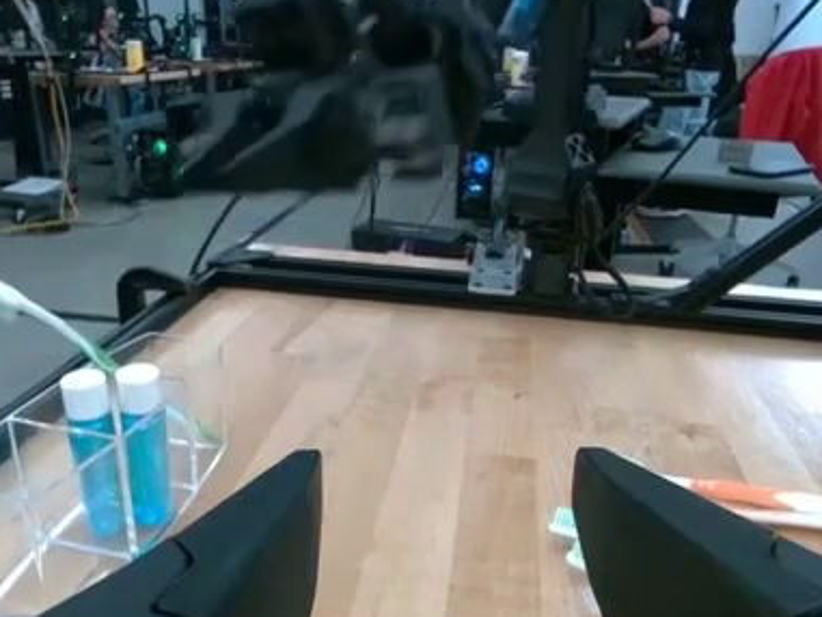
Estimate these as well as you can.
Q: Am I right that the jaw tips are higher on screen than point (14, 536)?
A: Yes.
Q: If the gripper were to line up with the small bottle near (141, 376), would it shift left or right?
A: Left.
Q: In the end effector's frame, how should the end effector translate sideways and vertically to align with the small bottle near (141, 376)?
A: Left 13.6 centimeters / down 8.3 centimeters.
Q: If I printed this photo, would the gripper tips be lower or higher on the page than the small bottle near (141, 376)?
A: Lower.
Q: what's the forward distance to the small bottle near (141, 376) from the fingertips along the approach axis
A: 24.3 centimeters.
